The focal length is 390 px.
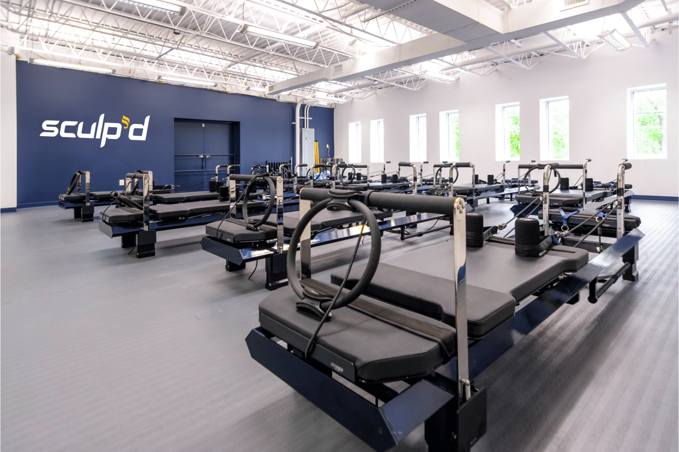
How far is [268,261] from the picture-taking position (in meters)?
3.28

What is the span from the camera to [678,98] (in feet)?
29.9

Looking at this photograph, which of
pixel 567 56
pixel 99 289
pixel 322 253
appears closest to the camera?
pixel 99 289

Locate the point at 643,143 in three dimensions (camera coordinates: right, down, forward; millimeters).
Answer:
(7643, -2065, 9914)

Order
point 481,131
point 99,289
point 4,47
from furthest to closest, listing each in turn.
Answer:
point 481,131 > point 4,47 > point 99,289

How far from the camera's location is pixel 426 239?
541 centimetres

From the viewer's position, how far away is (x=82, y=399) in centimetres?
176

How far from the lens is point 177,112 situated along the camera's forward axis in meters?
12.2

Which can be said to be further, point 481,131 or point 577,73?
point 481,131

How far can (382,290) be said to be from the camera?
174 centimetres

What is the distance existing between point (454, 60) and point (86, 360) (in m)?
11.6

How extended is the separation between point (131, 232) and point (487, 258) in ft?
13.1

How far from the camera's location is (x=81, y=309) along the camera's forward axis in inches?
114

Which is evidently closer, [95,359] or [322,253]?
[95,359]

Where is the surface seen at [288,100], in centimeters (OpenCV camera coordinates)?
(-197, -481, 1513)

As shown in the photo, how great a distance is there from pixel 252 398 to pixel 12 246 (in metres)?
5.21

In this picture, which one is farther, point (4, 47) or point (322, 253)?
point (4, 47)

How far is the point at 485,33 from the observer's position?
6.86 metres

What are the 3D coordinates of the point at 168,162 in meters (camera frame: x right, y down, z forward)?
(-5.24, -1.94, 12.04)

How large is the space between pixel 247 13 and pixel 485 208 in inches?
264

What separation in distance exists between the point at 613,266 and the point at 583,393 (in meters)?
2.57

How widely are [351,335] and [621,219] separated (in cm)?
300

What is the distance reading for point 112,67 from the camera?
10.6 metres
